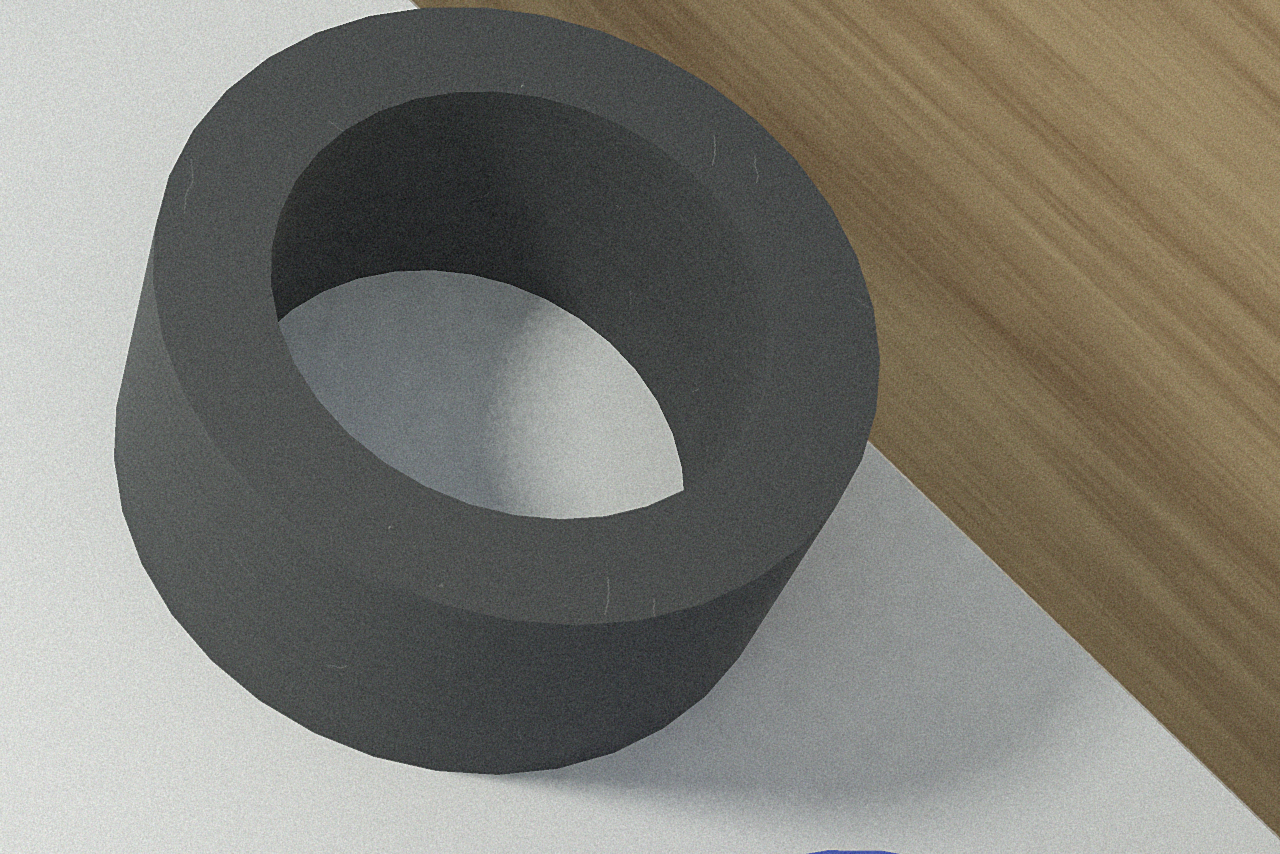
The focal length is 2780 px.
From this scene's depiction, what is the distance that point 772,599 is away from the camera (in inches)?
16.55

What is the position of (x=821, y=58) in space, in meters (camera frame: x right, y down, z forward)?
(0.060, -0.122, 0.924)

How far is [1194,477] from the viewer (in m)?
0.90

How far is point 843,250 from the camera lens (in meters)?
0.43

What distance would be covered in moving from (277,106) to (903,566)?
0.423ft

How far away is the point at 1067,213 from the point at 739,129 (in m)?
0.46

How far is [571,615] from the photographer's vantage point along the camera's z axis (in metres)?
0.38

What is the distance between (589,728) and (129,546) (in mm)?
76

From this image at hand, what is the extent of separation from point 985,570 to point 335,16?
150 mm

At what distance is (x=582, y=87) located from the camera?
1.423 feet

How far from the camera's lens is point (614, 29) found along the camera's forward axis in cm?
99.1

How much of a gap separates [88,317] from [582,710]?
0.11 metres

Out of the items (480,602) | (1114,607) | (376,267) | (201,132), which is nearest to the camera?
(480,602)

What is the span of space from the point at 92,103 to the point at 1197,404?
0.50m

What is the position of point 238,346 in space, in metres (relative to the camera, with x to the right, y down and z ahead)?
(-0.056, -0.011, 0.391)

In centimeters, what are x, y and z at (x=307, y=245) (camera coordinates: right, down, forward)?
(-5.2, -2.9, 43.9)

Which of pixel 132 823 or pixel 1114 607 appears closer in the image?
pixel 132 823

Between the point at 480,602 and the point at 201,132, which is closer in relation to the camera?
the point at 480,602

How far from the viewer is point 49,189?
455 mm

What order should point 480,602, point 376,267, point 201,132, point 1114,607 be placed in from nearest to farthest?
point 480,602, point 201,132, point 376,267, point 1114,607

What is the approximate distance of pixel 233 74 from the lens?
478mm

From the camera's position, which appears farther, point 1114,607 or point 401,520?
point 1114,607

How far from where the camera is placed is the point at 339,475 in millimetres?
384
